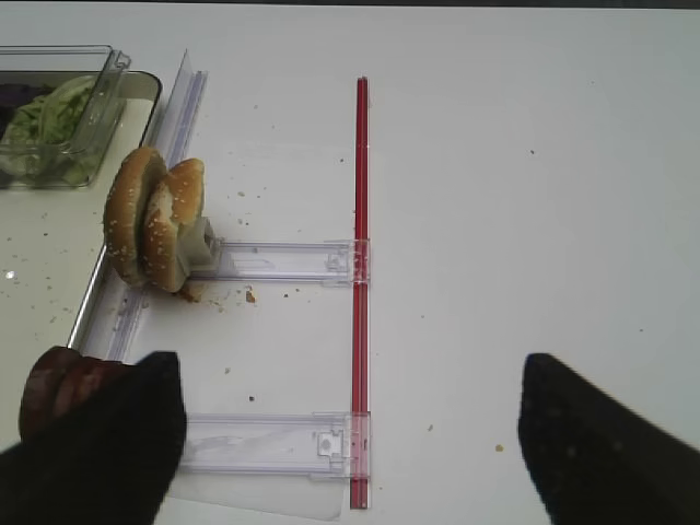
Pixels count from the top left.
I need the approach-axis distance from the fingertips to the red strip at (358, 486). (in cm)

approximately 13.4 cm

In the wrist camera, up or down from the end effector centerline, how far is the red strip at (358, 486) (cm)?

16.4 cm down

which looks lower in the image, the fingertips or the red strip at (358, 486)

the red strip at (358, 486)

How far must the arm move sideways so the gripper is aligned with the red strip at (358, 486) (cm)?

0.4 cm to the right

